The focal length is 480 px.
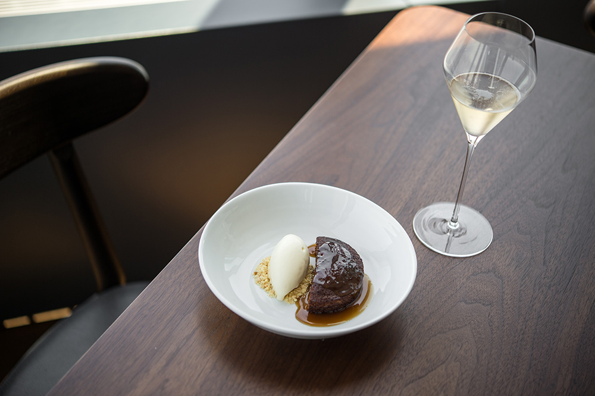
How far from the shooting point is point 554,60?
987mm

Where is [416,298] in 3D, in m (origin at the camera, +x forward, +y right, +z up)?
(0.57, 0.14, -0.12)

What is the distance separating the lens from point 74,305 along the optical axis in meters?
1.64

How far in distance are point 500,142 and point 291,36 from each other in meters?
0.92

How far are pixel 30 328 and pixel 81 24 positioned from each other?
39.2 inches

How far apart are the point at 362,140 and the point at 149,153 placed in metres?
0.97

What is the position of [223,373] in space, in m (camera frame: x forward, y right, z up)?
(0.49, -0.08, -0.18)

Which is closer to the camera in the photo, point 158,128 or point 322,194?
point 322,194

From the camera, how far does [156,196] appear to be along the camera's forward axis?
5.37ft

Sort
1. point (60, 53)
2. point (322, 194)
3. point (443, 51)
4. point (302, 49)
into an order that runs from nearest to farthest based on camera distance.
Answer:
point (322, 194)
point (443, 51)
point (60, 53)
point (302, 49)

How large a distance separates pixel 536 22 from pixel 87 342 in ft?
6.59

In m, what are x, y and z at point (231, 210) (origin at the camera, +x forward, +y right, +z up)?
(0.61, -0.08, -0.02)

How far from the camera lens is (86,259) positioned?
157cm

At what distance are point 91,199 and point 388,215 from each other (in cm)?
61

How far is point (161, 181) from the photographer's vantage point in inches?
63.9

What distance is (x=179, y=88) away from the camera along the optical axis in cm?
151

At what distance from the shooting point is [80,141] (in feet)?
4.80

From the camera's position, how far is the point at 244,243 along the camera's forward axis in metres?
0.60

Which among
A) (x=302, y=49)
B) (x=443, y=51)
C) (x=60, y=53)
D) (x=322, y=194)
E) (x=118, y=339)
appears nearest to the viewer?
(x=118, y=339)

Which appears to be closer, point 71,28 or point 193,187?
point 71,28

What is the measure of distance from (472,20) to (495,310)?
0.36 m

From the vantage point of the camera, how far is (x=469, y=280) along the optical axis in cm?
59
